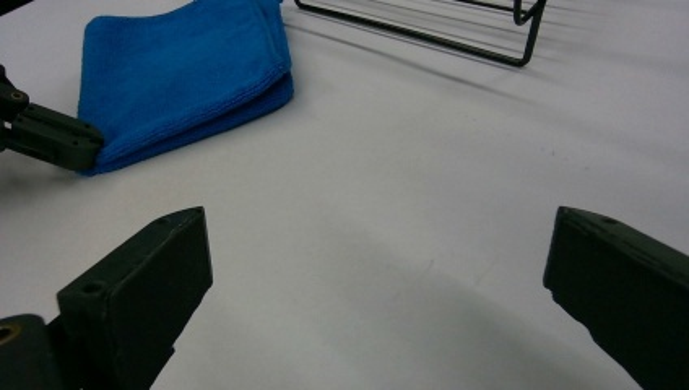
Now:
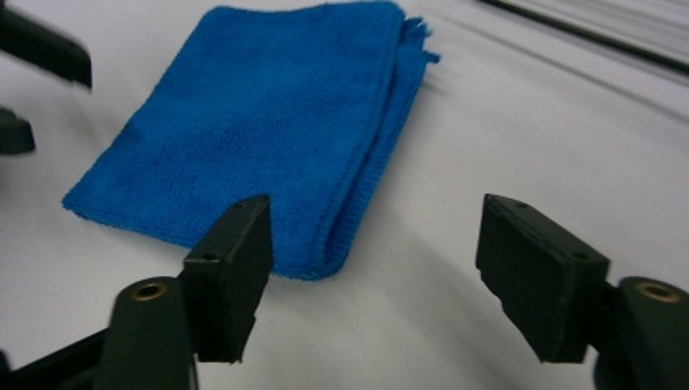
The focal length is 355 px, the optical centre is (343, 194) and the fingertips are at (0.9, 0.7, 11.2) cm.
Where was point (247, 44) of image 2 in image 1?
[147, 39]
